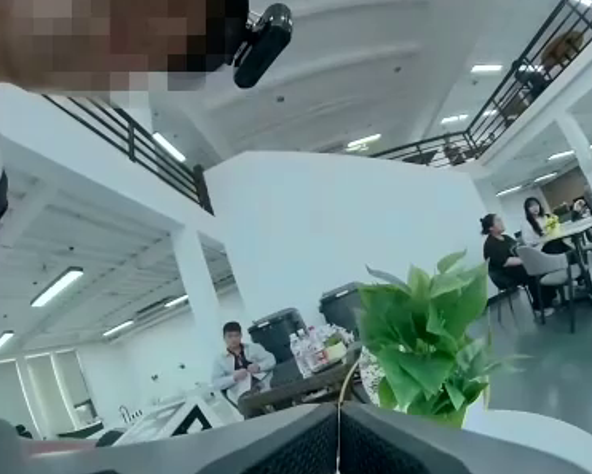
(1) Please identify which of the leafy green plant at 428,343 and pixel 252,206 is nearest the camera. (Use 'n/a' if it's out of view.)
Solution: The leafy green plant at 428,343.
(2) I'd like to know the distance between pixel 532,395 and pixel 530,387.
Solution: 0.3 ft.
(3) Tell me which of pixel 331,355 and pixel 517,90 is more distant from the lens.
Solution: Pixel 517,90.
